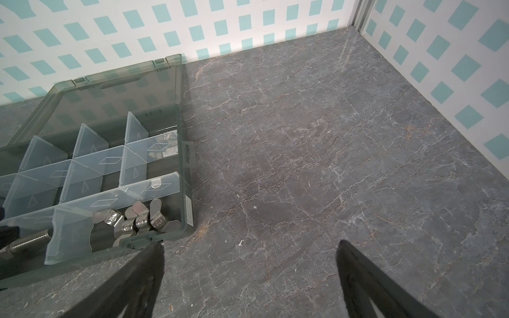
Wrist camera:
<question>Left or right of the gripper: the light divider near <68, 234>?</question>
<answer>Left</answer>
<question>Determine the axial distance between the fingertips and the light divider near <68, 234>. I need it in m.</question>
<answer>0.091 m</answer>
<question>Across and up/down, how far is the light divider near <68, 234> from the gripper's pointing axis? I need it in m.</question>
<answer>Left by 0.218 m, then down by 0.093 m</answer>
